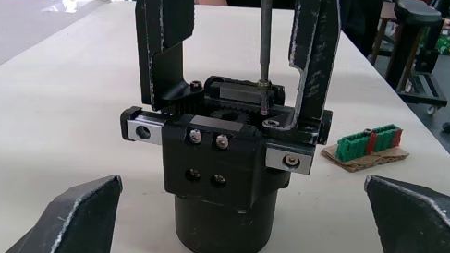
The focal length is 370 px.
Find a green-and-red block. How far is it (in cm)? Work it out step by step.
Position in the image: (358, 145)
Opposite edges: (365, 130), (371, 152)
Size in the image = sqrt((371 - 365)**2 + (152 - 130)**2) = 23 px
Physical size ~ 1.6 cm
Distance from the camera = focal length * physical size / size in the image = 370 * 1.6 / 23 = 25.7 cm
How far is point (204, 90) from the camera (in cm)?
16.4
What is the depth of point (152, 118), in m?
0.144
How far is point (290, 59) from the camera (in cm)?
11.9
